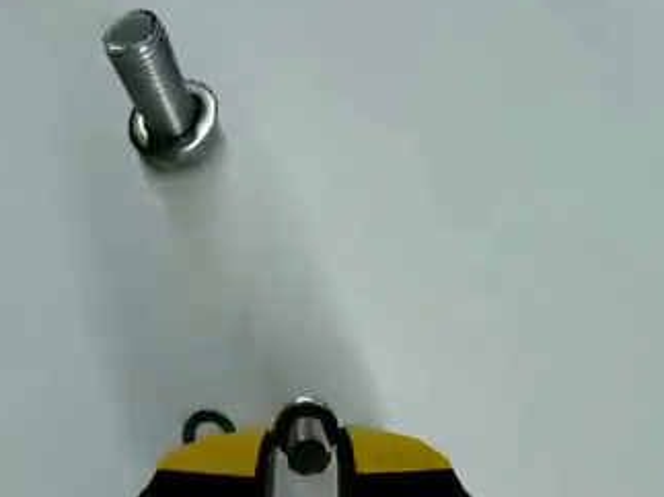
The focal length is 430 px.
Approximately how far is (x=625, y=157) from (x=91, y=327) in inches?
10.08

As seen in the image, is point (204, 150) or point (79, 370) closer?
point (79, 370)

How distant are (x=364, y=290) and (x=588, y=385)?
103 mm

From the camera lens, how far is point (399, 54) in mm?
187

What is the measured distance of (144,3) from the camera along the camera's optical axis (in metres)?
0.190

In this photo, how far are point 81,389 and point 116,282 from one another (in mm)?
44

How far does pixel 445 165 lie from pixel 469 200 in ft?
0.057

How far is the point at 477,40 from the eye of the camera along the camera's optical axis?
0.639ft

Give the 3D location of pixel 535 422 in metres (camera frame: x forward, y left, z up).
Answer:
(0.145, -0.080, -0.066)

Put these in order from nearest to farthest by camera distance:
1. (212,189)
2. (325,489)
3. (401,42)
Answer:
(325,489)
(212,189)
(401,42)

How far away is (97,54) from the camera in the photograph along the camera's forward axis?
17.9 centimetres

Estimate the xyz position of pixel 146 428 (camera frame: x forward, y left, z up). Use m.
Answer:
(0.135, 0.064, -0.065)

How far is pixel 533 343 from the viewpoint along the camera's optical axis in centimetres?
15.4

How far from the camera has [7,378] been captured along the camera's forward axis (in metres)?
0.133

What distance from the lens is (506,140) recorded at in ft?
0.584

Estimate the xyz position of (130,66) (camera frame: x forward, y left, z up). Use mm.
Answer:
(112, 59, 55)

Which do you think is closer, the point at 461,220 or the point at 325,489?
the point at 325,489

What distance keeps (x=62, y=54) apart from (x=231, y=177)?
0.125m

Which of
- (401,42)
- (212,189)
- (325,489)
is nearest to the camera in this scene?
(325,489)

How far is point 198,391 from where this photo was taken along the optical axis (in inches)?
5.53

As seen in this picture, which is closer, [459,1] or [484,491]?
[484,491]

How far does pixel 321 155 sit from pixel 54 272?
11.8 centimetres

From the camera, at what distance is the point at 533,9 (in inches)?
8.16
